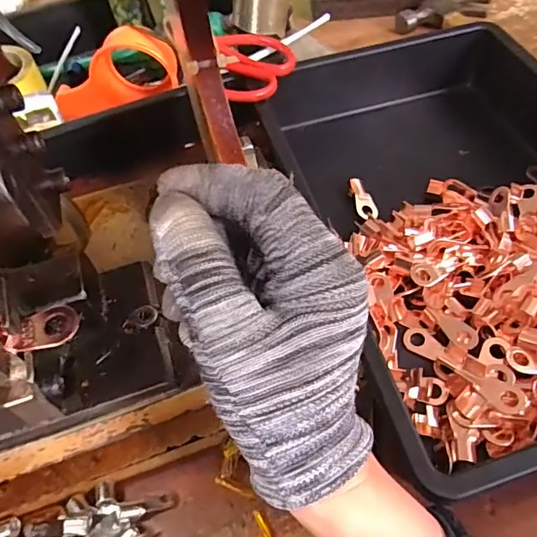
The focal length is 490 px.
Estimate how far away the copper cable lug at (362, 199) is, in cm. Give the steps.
Endpoints: (351, 178), (371, 219)
True size ≈ 3.9 cm
Apparent size = √((371 - 351)² + (219 - 178)²) = 46 px
Distance from the camera = focal length · true size / apparent size = 490 · 3.9 / 46 = 41.5 cm
